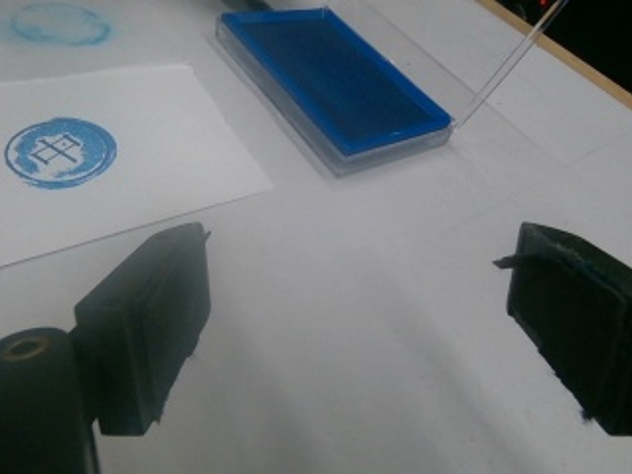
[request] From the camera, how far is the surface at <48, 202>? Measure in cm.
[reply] around 17.0 cm
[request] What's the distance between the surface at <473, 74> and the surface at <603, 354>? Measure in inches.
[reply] around 12.2 in
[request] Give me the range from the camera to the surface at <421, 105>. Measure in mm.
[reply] around 255 mm
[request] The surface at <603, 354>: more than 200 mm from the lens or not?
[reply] no
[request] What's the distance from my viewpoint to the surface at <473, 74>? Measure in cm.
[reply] around 33.4 cm
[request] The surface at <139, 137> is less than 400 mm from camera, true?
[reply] yes
